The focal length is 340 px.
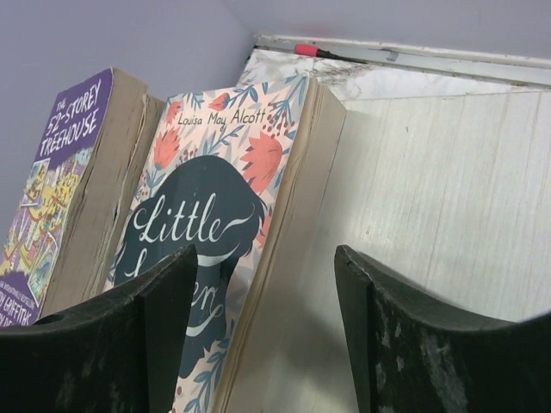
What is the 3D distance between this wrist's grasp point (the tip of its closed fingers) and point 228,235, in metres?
0.02

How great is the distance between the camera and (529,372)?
1.50 inches

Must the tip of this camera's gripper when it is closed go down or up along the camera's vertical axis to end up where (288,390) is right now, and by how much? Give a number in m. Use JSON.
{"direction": "down", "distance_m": 0.063}

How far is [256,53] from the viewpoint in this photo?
766mm

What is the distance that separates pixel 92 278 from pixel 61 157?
0.10 meters

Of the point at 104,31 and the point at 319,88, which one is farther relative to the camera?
the point at 104,31

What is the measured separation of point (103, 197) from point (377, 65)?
52.1cm

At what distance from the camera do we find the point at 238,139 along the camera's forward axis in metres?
0.17

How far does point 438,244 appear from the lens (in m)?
0.13

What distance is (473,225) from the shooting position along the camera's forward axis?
0.413 feet

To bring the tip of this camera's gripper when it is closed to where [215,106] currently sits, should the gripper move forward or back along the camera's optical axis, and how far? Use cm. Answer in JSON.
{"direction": "forward", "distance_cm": 4.2}

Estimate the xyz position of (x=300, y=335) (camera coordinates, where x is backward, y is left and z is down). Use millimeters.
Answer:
(-155, -10, 59)

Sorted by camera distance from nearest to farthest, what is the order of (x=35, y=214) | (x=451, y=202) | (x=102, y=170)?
(x=451, y=202)
(x=102, y=170)
(x=35, y=214)

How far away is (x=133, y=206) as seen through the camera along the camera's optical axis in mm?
221

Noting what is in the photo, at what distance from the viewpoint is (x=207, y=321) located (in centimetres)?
15.0

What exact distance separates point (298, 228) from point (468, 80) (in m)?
0.47

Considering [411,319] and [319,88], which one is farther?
[319,88]

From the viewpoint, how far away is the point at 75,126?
24.4 centimetres

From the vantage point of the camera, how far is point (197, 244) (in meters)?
0.17

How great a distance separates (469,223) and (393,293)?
0.194 feet

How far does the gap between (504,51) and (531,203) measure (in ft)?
1.52

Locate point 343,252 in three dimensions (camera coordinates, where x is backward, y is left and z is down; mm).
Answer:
(-131, -26, 17)

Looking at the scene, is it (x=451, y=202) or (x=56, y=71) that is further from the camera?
(x=56, y=71)

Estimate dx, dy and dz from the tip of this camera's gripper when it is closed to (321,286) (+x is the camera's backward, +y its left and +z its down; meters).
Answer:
(-0.007, -0.026, 0.017)

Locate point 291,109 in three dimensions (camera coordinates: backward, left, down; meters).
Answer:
(-0.150, -0.006, -0.044)

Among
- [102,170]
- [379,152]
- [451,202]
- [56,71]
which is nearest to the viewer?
[451,202]
